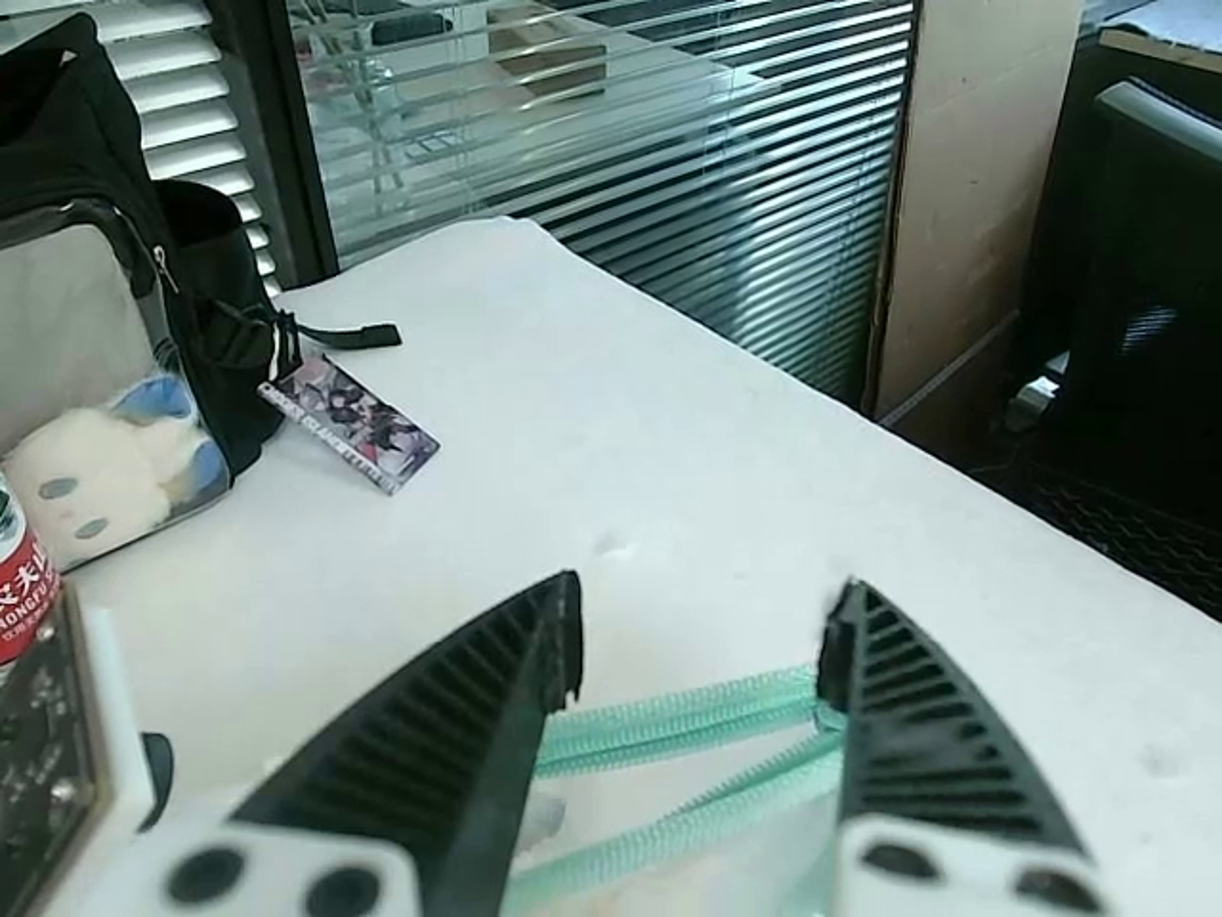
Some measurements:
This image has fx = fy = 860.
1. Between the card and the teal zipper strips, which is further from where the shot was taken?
The card sits farther back.
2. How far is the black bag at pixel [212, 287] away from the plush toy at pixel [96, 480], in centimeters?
That's roughly 11.4 centimetres.
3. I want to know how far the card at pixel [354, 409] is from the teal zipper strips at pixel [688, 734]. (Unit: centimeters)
It's about 40.6 centimetres.
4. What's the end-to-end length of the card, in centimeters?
It's 9.6 centimetres long.
